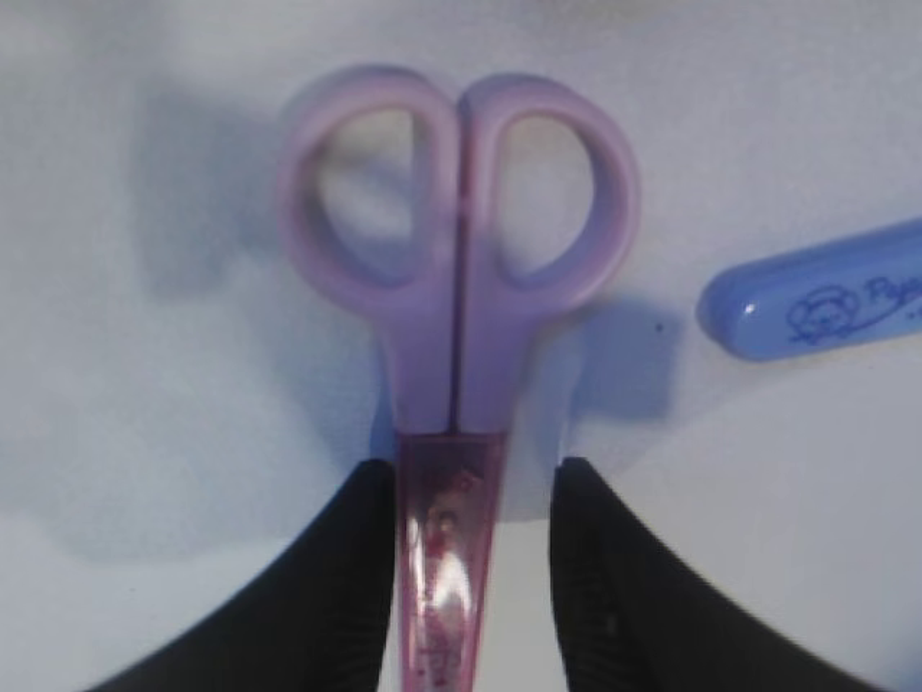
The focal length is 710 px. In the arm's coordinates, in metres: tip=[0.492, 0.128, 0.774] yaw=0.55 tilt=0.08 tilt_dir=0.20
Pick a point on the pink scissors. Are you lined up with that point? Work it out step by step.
Pink scissors: pixel (458, 304)
Where the gripper would land: (474, 512)
Error right in the image ≈ -0.002 m
Error up in the image ≈ 0.039 m
Image right, in the arm's axes = (cos(yaw), sin(yaw)) = (cos(0.55), sin(0.55)) = (0.853, 0.523)
Image up, in the arm's axes = (-sin(yaw), cos(yaw)) = (-0.523, 0.853)
Move = error right · image right + error up · image up = -0.002 · (0.853, 0.523) + 0.039 · (-0.523, 0.853) = (-0.022, 0.032) m
New position = tip + move = (0.492, 0.128) + (-0.022, 0.032) = (0.470, 0.160) m
Length of the move = √((-0.022)² + 0.032²) = 0.039 m
Lined up (within 0.02 m)? 0.039 ≥ 0.02, so no
